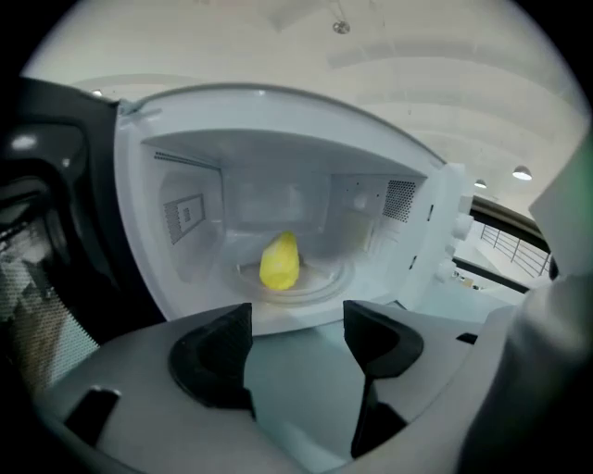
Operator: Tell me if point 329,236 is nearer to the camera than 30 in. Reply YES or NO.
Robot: YES
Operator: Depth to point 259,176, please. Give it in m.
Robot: 0.33 m
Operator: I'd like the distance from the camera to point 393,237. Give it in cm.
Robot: 19 cm
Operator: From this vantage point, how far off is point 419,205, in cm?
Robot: 15 cm
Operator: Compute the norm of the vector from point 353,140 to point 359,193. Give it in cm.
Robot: 19 cm
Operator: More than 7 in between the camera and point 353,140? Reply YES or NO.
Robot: NO
